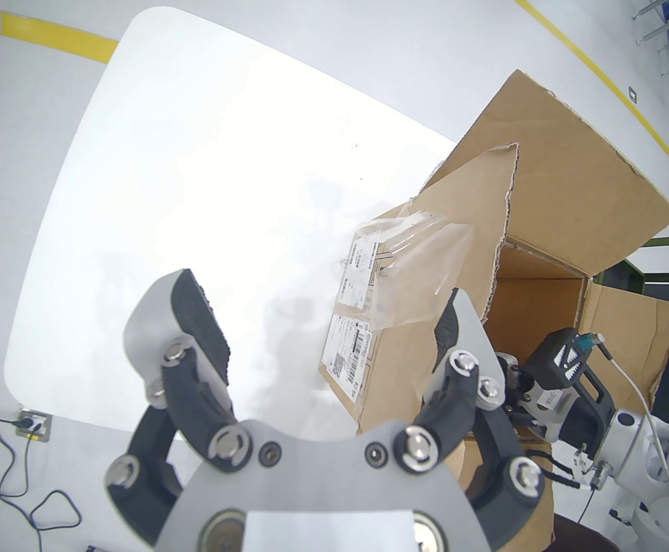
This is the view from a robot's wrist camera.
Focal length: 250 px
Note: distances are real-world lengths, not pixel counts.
A straight line from the spot at column 479, row 111 to the spot at column 379, row 204 would be 53in long.
For the spot at column 217, row 154 versus the spot at column 491, row 95, closer to the camera is the spot at column 217, row 154.
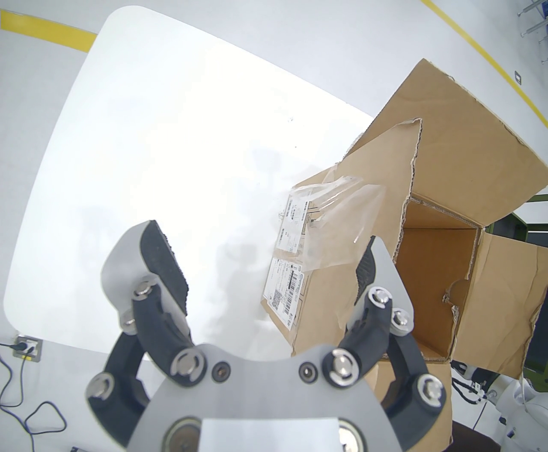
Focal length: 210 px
A straight line from the spot at column 159, row 49 to the spot at column 80, row 265 would be 15in long.
For the spot at column 359, row 88 versus the spot at column 159, row 49, closer to the camera is the spot at column 159, row 49.
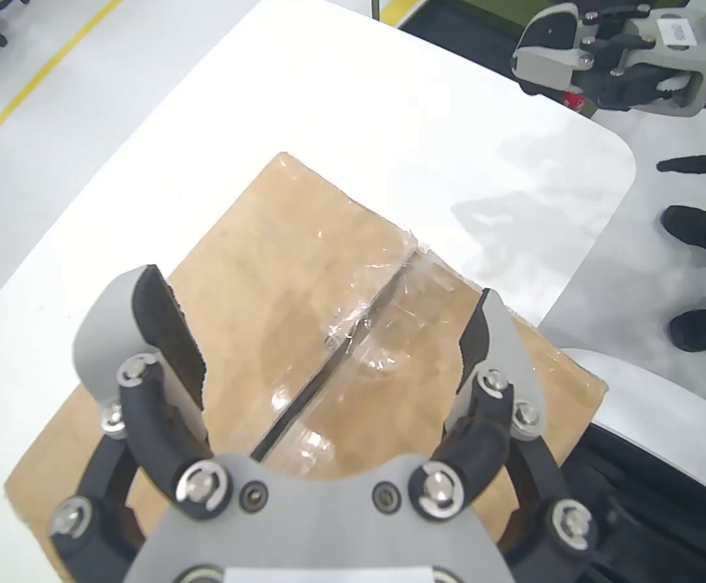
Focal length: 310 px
A straight line from the spot at column 168, row 343 to the spot at column 591, row 574 would be 30in long.
For the spot at column 243, row 390 versus the spot at column 168, row 343, closer to the camera is the spot at column 168, row 343.
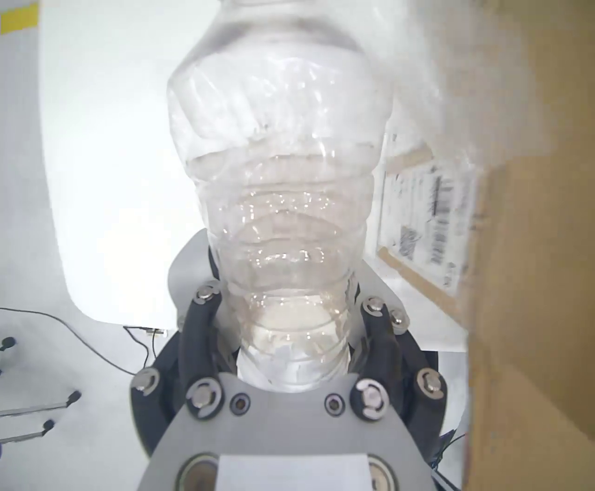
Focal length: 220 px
A straight line from the spot at column 393, row 99 to the spot at column 331, row 421 would be 11in long.
For the spot at column 393, row 99 versus the spot at column 56, row 375, closer to the camera is the spot at column 393, row 99.
